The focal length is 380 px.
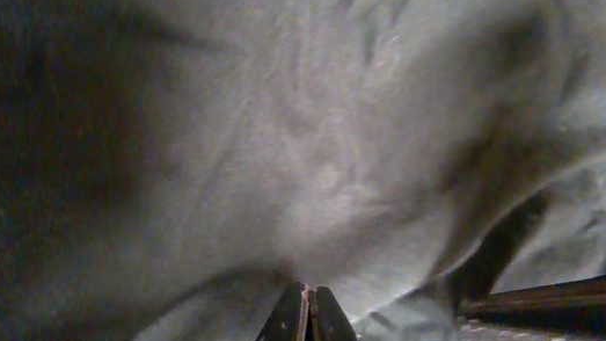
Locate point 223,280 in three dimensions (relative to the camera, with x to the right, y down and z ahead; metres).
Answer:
(-0.024, 0.033, 0.114)

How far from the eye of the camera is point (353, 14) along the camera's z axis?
4.52 inches

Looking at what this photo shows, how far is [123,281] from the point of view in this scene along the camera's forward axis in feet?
0.327

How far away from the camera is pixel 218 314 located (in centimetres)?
11.4

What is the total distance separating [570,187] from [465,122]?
8.8 cm

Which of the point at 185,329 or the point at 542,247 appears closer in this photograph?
the point at 185,329

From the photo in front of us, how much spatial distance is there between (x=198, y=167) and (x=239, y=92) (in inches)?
0.92

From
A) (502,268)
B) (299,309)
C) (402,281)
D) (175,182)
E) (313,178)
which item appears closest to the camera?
(299,309)

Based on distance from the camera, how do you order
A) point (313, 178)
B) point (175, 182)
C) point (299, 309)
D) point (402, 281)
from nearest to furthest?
point (299, 309) < point (175, 182) < point (313, 178) < point (402, 281)

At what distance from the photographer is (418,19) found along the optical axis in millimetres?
129

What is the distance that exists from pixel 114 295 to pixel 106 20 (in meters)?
0.068

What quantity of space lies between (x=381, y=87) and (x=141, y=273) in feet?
0.311

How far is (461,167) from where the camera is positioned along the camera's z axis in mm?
162

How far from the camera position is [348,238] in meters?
0.136

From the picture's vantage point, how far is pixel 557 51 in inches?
6.87

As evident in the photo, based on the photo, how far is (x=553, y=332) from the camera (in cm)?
9.2

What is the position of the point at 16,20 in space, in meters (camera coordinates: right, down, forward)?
(-0.058, -0.030, 0.076)

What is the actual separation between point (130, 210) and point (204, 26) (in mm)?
50

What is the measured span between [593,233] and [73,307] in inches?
9.75

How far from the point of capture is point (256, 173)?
4.39 inches

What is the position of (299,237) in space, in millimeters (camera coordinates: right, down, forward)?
(-1, 22, 125)

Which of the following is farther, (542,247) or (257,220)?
(542,247)

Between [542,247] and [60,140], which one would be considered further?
[542,247]
